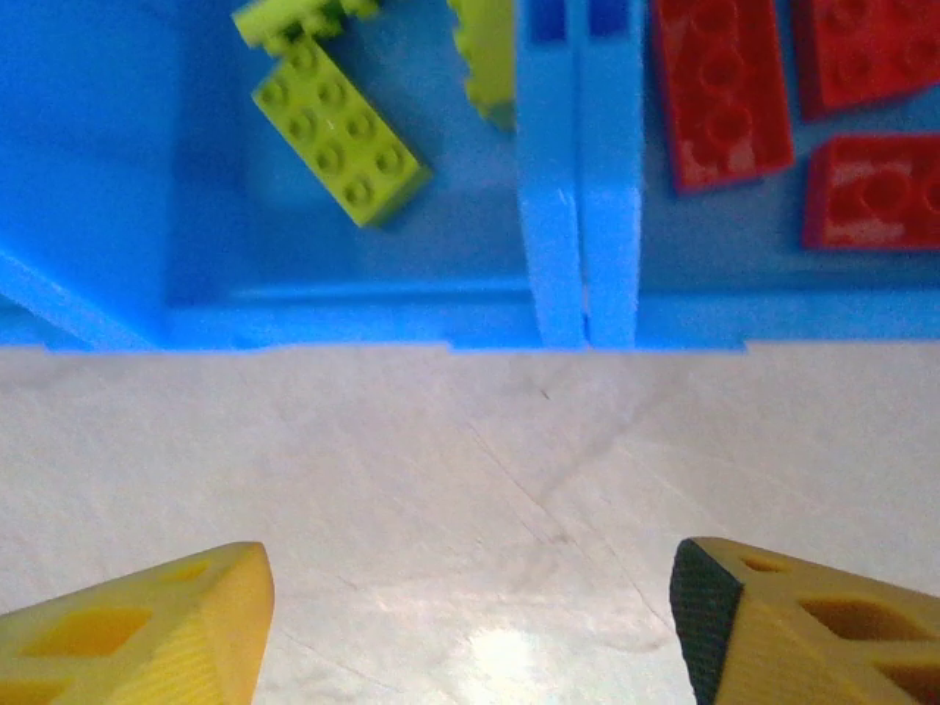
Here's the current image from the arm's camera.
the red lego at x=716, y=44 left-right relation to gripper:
Right.
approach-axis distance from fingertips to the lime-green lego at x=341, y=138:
15 centimetres.
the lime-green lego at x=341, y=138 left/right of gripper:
Left.
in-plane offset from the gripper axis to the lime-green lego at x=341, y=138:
Left: 5 centimetres / up: 5 centimetres.
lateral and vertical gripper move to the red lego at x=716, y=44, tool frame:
Right: 8 centimetres / up: 8 centimetres.
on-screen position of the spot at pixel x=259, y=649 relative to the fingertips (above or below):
Below.
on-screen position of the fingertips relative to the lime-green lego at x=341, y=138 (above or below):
Below.
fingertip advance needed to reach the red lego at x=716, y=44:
13 centimetres.
